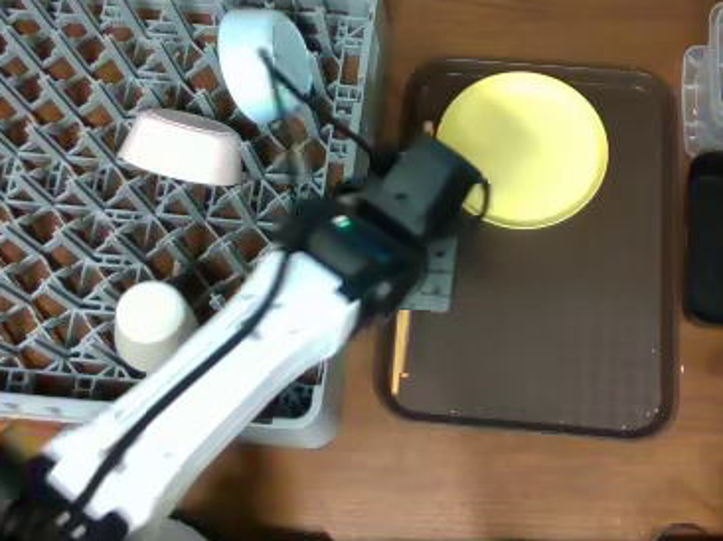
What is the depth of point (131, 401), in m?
0.450
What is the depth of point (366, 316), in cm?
56.3
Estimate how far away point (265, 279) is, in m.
0.514
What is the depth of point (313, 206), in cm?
55.5
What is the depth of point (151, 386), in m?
0.458
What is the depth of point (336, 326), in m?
0.520
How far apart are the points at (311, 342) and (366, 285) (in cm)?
4.7
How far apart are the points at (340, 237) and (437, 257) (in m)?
0.186
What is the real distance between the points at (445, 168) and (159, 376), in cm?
23.1
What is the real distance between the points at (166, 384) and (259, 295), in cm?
7.4
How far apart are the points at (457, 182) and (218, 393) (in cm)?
23.2
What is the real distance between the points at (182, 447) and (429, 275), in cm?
31.0
